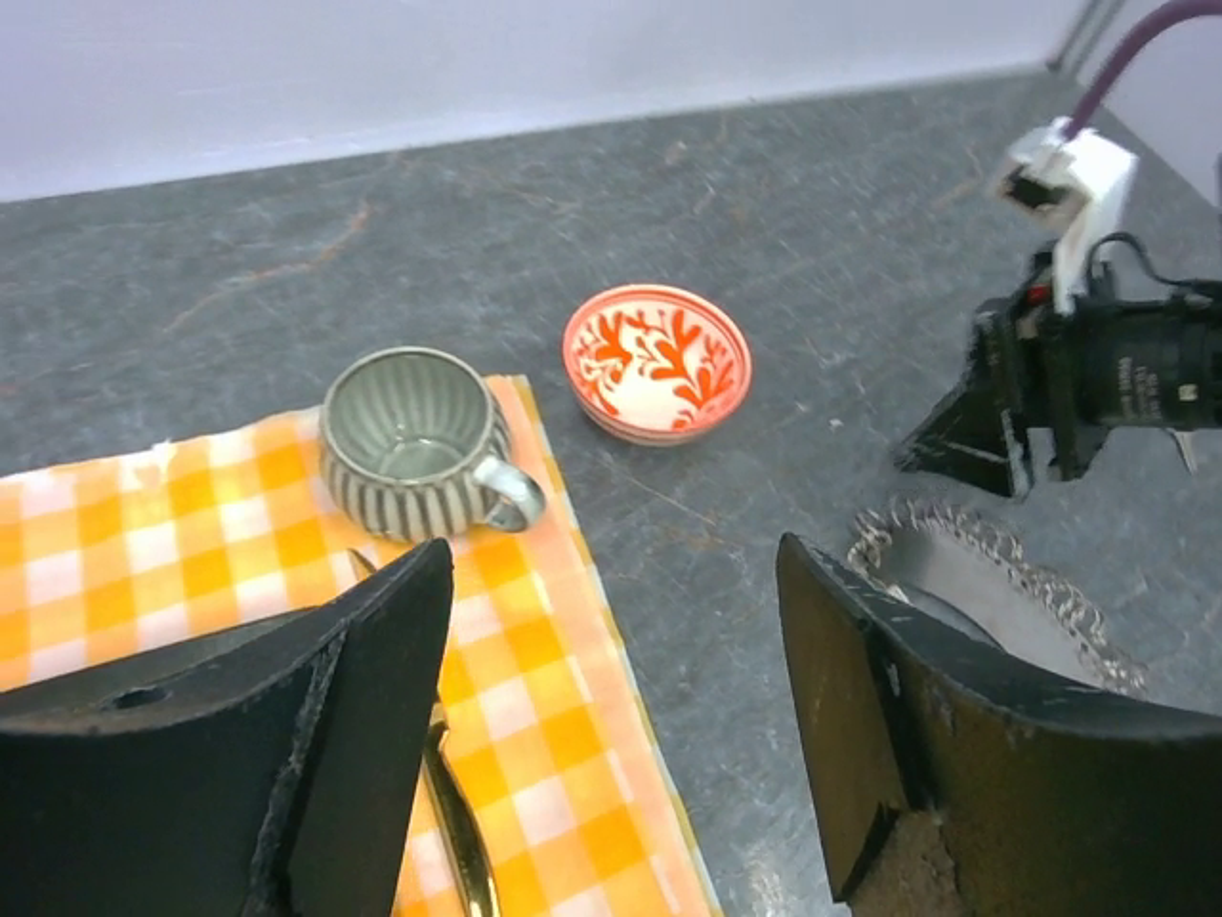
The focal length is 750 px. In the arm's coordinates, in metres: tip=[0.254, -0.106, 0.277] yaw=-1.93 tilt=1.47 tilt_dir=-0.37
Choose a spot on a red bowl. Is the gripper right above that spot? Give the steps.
Red bowl: pixel (655, 358)
Going straight down, the gripper lands at: (562, 797)
Gap right in the image ≈ 0.052 m
Gap up in the image ≈ 0.268 m
Image right, in the arm's axes = (cos(yaw), sin(yaw)) = (cos(-1.93), sin(-1.93)) = (-0.352, -0.936)
Image up, in the arm's axes = (-sin(yaw), cos(yaw)) = (0.936, -0.352)
Move = gap right × image right + gap up × image up = 0.052 × (-0.352, -0.936) + 0.268 × (0.936, -0.352) = (0.233, -0.143) m
New position = tip + move = (0.254, -0.106) + (0.233, -0.143) = (0.487, -0.249) m
Length of the move = √(0.233² + (-0.143)²) = 0.273 m
Lined up (within 0.02 m)? 0.273 ≥ 0.02, so no
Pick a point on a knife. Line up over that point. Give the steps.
Knife: pixel (461, 830)
Going straight down, the gripper lands at: (562, 797)
Gap right in the image ≈ -0.047 m
Gap up in the image ≈ -0.015 m
Image right, in the arm's axes = (cos(yaw), sin(yaw)) = (cos(-1.93), sin(-1.93)) = (-0.352, -0.936)
Image up, in the arm's axes = (-sin(yaw), cos(yaw)) = (0.936, -0.352)
Move = gap right × image right + gap up × image up = -0.047 × (-0.352, -0.936) + (-0.015) × (0.936, -0.352) = (0.003, 0.049) m
New position = tip + move = (0.254, -0.106) + (0.003, 0.049) = (0.257, -0.057) m
Length of the move = √(0.003² + 0.049²) = 0.049 m
Lined up before the move (within 0.02 m)? 0.049 ≥ 0.02, so no
